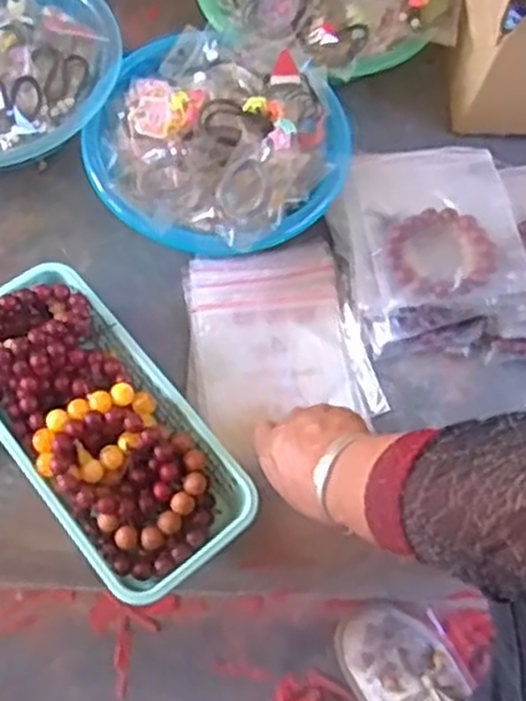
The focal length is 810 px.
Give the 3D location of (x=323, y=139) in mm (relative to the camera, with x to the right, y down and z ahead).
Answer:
(50, -183, 703)

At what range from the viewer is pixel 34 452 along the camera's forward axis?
587 millimetres

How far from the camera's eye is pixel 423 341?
0.69 meters

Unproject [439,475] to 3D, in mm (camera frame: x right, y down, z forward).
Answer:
(91, 66, 452)

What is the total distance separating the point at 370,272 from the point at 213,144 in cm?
16.6

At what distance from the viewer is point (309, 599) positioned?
800 mm

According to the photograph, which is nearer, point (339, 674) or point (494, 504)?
point (494, 504)

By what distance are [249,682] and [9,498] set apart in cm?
29.9

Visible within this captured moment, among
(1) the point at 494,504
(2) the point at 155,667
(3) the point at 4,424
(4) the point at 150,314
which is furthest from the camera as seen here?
(2) the point at 155,667

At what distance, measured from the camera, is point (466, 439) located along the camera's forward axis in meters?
0.46

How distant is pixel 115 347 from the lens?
64.5cm

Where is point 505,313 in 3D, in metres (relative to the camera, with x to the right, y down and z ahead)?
(0.184, -0.030, 0.661)

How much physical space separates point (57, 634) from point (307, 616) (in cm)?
23.8

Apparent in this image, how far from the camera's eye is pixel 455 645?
809 mm

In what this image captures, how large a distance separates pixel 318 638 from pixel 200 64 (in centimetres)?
54.4

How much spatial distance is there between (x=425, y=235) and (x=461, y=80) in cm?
20.7

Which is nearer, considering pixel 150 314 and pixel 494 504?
pixel 494 504

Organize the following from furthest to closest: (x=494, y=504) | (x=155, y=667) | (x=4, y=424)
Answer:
(x=155, y=667) > (x=4, y=424) > (x=494, y=504)

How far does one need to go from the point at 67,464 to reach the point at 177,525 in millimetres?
90

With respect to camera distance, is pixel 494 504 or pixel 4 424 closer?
pixel 494 504

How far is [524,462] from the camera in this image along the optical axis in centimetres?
41.7

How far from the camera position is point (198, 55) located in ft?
2.34

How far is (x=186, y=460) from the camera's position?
60.1cm
